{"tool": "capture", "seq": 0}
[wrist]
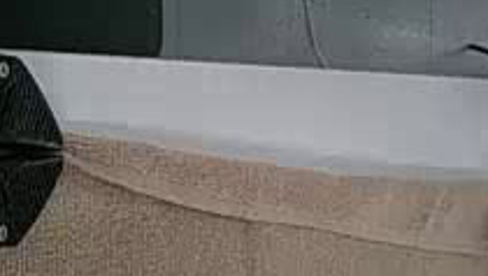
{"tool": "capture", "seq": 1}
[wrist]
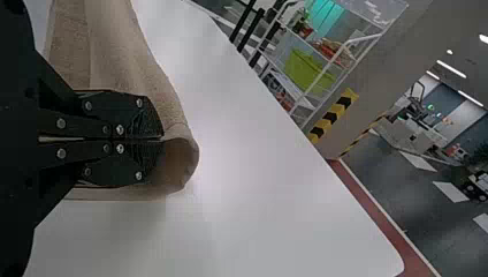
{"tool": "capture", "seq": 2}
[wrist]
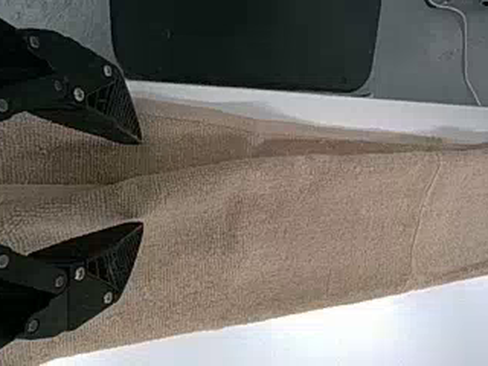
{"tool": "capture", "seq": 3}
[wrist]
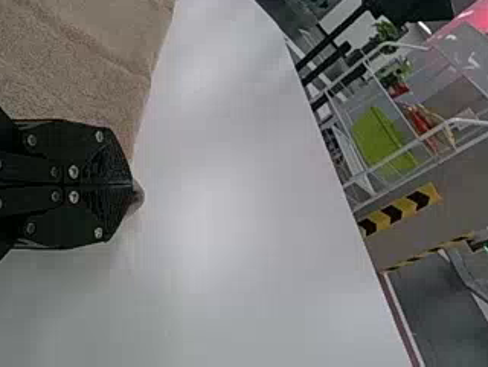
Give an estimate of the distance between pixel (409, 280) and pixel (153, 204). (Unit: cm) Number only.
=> 378.6
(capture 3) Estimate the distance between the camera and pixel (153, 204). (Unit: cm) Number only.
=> 26.1
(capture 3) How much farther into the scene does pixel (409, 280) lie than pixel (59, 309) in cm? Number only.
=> 326.9
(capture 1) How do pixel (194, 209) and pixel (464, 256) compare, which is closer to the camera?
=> pixel (194, 209)
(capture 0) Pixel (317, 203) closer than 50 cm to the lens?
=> yes
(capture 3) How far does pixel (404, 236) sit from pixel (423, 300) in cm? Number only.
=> 139.9
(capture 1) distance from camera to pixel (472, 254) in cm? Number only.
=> 326.6
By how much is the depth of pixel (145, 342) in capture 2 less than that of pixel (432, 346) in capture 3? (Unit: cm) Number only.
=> 263.5
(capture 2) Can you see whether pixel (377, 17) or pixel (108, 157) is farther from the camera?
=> pixel (377, 17)
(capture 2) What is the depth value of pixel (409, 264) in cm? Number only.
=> 32.7
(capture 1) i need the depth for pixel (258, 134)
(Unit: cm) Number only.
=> 51.7
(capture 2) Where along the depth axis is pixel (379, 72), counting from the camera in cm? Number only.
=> 123.8
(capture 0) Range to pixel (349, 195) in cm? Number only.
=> 33.2
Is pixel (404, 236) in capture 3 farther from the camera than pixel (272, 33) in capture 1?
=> yes
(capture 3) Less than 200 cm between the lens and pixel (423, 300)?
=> no
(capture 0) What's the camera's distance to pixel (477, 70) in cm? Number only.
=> 233.6
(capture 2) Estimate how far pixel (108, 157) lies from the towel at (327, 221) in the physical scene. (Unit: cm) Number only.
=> 17.7
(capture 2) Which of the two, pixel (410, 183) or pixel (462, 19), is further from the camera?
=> pixel (462, 19)
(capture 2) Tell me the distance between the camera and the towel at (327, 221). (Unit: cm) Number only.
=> 28.0
